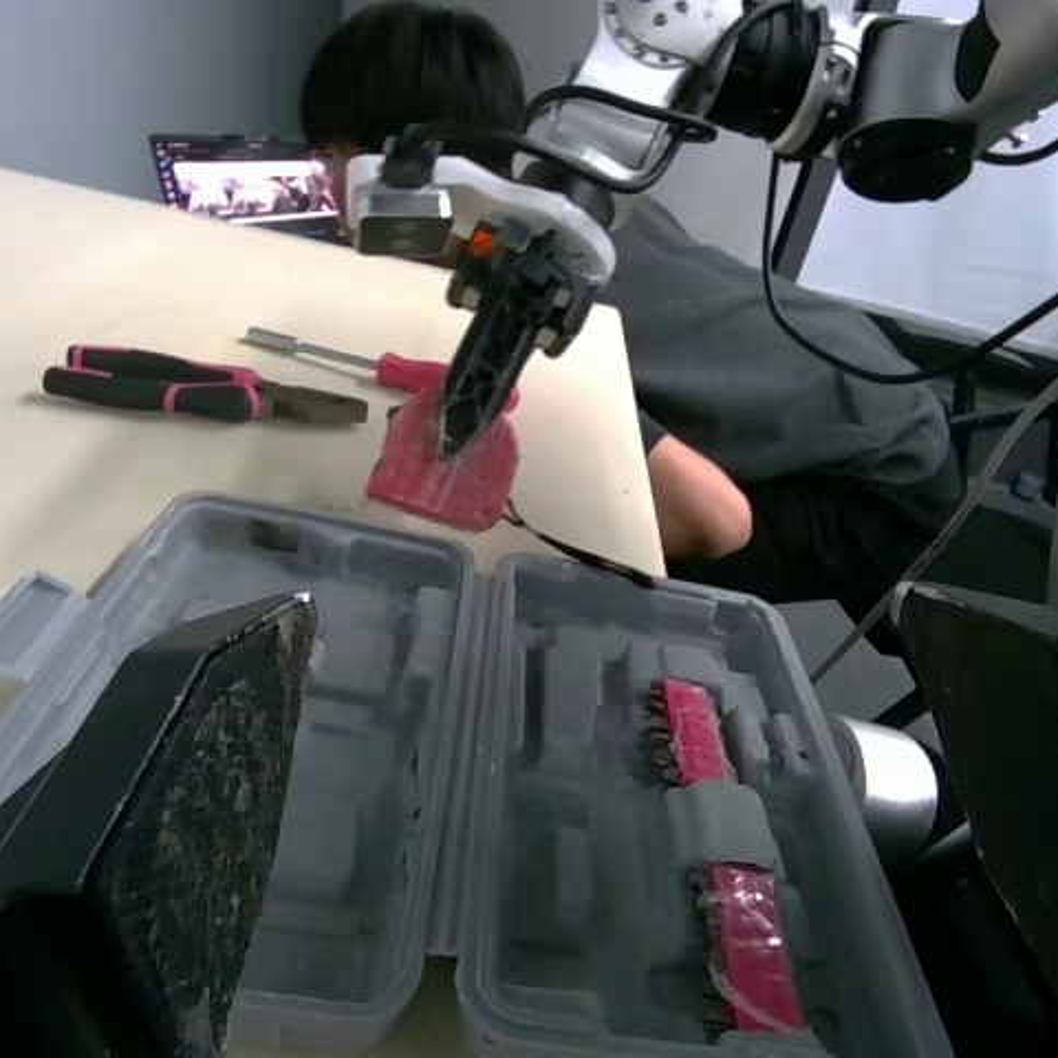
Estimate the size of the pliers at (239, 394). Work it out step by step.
Real size ≈ 15.0 cm
Opposite edges: (52, 368), (367, 413)
Size in the image = √((367 - 52)² + (413 - 368)²) = 318 px
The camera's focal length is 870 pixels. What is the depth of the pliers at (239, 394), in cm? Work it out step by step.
Depth = focal length · real size / size in the image = 870 · 15.0 / 318 = 41.0 cm
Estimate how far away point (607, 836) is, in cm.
24.0
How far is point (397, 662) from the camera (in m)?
0.280
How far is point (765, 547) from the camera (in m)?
0.869
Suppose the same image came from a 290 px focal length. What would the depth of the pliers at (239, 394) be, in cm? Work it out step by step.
Depth = focal length · real size / size in the image = 290 · 15.0 / 318 = 13.7 cm
